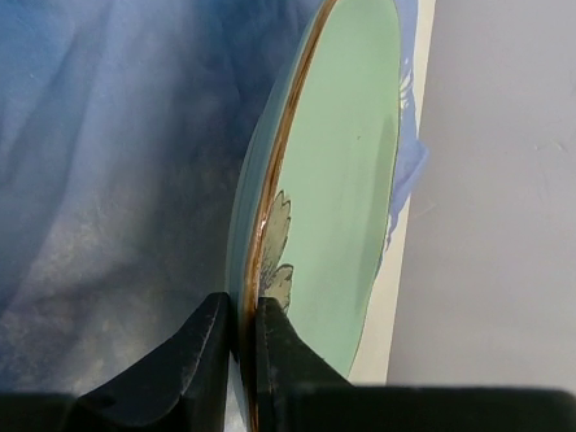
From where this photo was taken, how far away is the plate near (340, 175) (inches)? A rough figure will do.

Close to 9 inches.

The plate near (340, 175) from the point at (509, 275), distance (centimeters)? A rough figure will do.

45 centimeters

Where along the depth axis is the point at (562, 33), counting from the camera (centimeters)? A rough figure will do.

54 centimeters or so.

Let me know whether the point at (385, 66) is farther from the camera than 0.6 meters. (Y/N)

N

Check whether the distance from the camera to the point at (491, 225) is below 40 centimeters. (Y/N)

N

